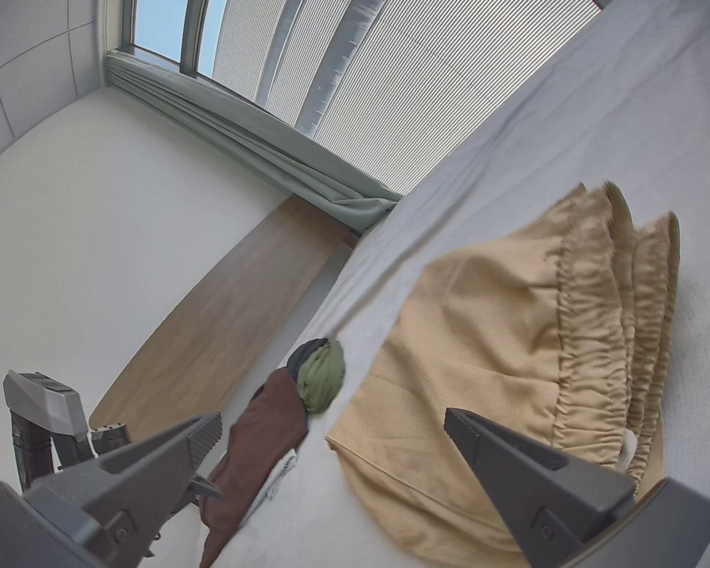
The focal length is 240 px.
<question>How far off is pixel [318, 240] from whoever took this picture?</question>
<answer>Roughly 124 cm.</answer>
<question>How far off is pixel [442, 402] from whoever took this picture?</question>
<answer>Roughly 12 cm.</answer>
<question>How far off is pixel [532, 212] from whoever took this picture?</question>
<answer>Roughly 22 cm.</answer>
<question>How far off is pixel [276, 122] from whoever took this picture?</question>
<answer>Roughly 102 cm.</answer>
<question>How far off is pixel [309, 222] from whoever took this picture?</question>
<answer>Roughly 127 cm.</answer>
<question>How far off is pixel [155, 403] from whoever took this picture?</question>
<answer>Roughly 63 cm.</answer>
